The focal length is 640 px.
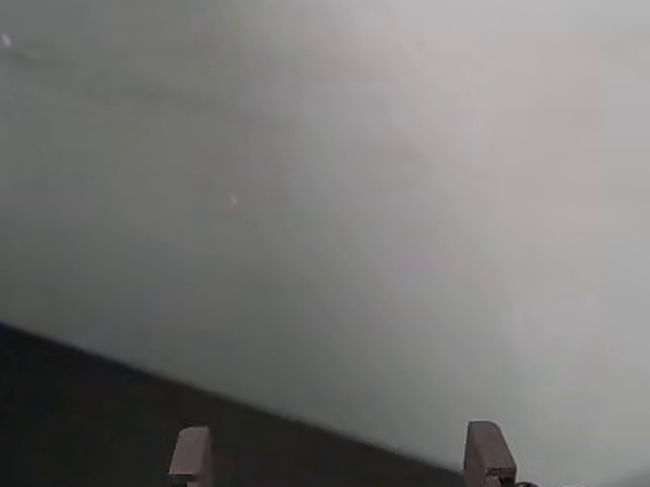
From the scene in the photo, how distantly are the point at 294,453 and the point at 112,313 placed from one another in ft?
1.681

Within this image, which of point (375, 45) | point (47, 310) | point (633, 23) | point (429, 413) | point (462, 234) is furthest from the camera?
point (47, 310)

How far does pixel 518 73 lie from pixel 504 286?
0.224 m

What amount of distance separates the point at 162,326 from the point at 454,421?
1.267 ft

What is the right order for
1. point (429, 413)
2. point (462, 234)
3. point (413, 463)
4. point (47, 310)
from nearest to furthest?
point (413, 463) < point (462, 234) < point (429, 413) < point (47, 310)

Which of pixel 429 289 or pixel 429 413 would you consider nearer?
pixel 429 289

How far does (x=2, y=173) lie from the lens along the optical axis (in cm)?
82.9

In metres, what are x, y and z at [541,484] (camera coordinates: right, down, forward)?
(0.251, 0.281, 0.765)

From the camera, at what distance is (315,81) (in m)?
0.674

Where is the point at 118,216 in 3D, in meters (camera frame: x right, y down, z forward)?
(-0.264, -0.034, 0.797)

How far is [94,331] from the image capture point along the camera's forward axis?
0.871 meters

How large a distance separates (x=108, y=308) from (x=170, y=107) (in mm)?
298

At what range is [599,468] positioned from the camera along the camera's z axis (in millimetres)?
737

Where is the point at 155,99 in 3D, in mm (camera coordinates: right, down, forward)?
(-199, -170, 731)

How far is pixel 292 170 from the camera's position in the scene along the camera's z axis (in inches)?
28.09

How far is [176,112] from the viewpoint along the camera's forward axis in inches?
28.71

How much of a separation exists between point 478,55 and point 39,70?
525 mm

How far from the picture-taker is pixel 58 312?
0.879m

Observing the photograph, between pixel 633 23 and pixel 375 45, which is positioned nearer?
pixel 633 23

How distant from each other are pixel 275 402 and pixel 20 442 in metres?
0.459

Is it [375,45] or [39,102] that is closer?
[375,45]

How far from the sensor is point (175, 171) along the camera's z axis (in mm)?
755

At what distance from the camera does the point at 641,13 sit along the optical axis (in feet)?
1.876
